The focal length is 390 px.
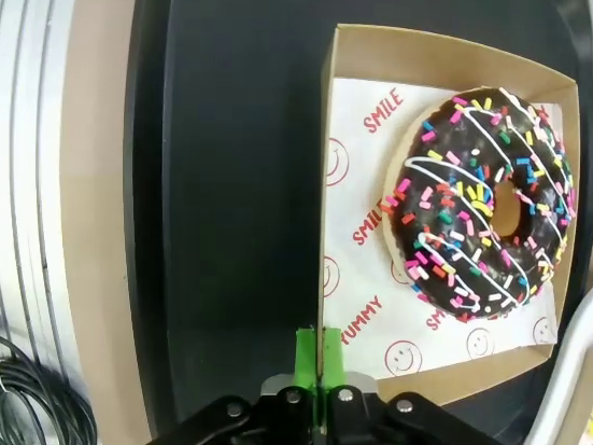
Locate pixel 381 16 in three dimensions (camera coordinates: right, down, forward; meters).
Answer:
(0.042, -0.103, 0.172)

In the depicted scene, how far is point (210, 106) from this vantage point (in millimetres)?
170

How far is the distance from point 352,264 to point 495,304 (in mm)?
60

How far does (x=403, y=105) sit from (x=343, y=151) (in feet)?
0.103

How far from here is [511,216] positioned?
141mm

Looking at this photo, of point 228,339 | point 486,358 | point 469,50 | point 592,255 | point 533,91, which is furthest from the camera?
point 592,255

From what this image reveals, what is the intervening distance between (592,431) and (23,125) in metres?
0.560

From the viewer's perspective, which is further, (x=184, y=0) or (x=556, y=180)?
(x=184, y=0)

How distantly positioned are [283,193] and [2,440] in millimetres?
452

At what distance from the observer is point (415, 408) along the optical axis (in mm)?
89

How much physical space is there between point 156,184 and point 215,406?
11.0 centimetres

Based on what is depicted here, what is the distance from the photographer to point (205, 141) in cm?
17.3

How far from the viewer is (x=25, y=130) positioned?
11.32 inches

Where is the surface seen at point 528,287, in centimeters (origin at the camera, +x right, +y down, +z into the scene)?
(9.4, 2.6, 13.7)

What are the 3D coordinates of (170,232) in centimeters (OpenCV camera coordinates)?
(-5.9, 0.4, 17.7)

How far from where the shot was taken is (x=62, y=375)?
334 mm

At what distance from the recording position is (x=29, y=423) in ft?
1.055

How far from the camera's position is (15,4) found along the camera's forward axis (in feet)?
0.849

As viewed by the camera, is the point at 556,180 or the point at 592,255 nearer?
the point at 556,180

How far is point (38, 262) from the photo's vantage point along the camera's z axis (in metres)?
0.307

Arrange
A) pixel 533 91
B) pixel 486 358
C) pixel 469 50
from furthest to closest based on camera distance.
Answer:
pixel 486 358 → pixel 533 91 → pixel 469 50

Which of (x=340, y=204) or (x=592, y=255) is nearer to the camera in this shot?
(x=340, y=204)

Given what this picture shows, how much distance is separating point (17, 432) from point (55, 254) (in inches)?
9.47
